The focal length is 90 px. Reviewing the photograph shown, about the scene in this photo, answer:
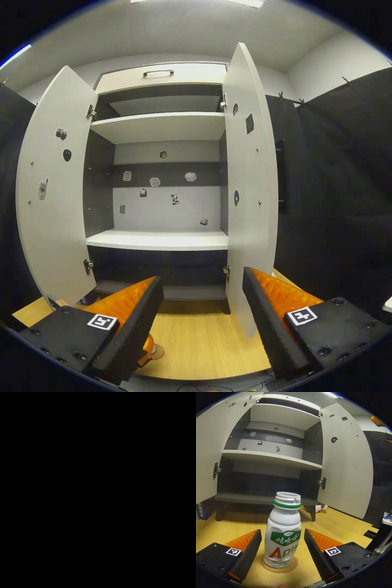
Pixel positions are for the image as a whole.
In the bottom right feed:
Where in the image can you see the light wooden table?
[200,530]

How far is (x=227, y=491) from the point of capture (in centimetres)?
35.7

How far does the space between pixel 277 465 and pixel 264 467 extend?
0.101 m

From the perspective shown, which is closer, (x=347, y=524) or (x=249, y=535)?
(x=249, y=535)

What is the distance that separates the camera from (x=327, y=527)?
0.428 metres

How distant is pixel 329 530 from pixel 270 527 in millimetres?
409

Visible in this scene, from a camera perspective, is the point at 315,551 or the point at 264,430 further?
the point at 264,430

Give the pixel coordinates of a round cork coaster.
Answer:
(283,570)

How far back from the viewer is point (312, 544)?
0.314 ft

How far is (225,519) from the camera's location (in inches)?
11.56

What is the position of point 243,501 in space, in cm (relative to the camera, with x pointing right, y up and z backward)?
(-20.7, -5.5, -31.3)

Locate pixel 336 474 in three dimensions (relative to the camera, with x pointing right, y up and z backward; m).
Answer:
(0.185, 0.075, -0.345)

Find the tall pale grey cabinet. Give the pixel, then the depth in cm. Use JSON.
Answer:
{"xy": [270, 458], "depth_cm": 36.1}

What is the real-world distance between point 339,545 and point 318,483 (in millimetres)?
391

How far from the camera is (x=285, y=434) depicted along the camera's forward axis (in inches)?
22.31

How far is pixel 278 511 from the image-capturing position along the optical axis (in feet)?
0.378

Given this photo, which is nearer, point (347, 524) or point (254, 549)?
point (254, 549)

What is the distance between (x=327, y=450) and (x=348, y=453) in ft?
0.437

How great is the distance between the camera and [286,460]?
0.363 meters

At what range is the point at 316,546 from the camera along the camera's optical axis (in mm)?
86
